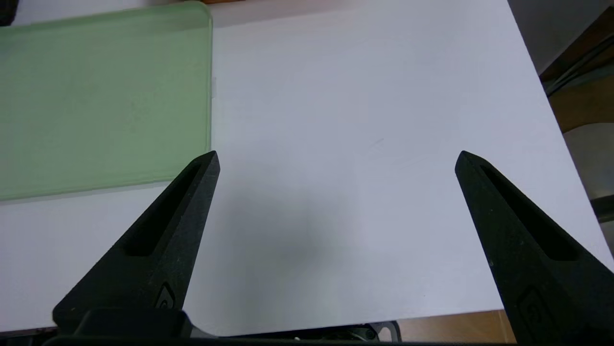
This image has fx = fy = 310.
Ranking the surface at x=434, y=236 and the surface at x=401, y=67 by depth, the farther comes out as the surface at x=401, y=67.
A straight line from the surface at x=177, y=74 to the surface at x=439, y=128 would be 336 millimeters long.
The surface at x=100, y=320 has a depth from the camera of 55 millimeters.
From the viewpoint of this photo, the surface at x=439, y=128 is 359 millimeters away.
